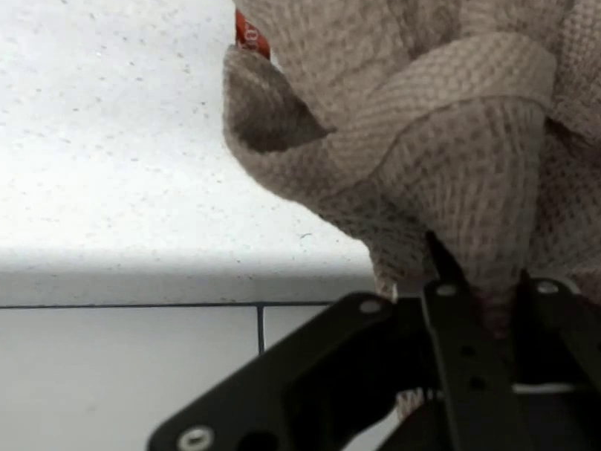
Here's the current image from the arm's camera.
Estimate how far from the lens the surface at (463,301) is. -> 0.120m
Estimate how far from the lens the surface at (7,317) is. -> 0.413m
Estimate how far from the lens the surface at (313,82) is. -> 0.143m
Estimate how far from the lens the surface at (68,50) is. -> 0.244m
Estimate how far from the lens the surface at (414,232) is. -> 0.142m
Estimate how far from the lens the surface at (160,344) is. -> 0.411m
